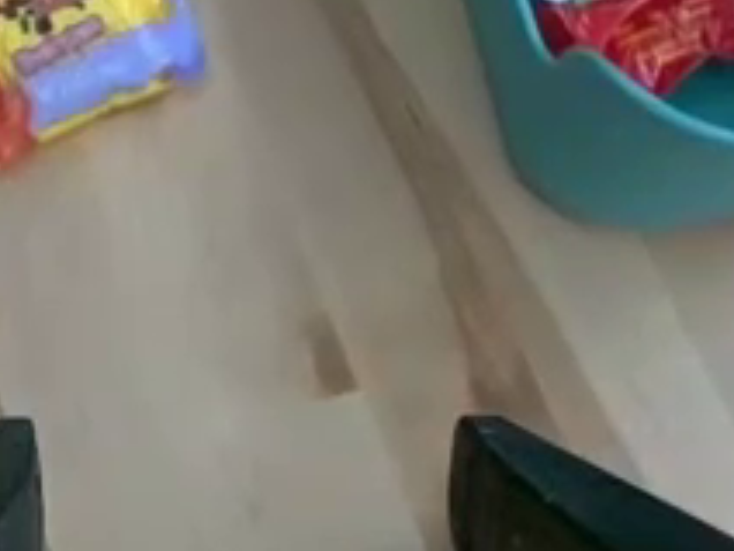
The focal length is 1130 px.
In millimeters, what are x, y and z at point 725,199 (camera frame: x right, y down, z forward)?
(81, -17, 277)

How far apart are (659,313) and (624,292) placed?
10mm

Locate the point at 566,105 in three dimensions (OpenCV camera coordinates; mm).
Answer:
(43, -38, 261)

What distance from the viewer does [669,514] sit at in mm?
91

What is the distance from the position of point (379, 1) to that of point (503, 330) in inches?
3.94

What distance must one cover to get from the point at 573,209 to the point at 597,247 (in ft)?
0.054

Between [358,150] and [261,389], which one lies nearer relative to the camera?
[261,389]

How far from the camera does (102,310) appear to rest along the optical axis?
0.912 ft

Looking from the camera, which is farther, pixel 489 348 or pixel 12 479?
pixel 489 348

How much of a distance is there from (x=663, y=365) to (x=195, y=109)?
0.139 meters

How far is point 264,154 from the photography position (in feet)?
0.991

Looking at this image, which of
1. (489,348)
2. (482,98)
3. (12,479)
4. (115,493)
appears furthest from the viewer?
(482,98)

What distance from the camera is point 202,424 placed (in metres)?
0.275

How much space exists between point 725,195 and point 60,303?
159mm

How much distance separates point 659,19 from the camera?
1.053ft

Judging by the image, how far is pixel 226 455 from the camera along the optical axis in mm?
273

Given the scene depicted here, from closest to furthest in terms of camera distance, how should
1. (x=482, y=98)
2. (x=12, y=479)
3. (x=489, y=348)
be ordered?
(x=12, y=479)
(x=489, y=348)
(x=482, y=98)

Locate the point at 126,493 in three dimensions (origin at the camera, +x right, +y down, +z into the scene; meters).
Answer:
(-0.058, 0.052, 0.265)

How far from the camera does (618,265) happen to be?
31.4 centimetres

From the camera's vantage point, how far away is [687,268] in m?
0.318

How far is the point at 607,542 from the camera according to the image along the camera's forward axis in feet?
0.276

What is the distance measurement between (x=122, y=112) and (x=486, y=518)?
8.54 inches
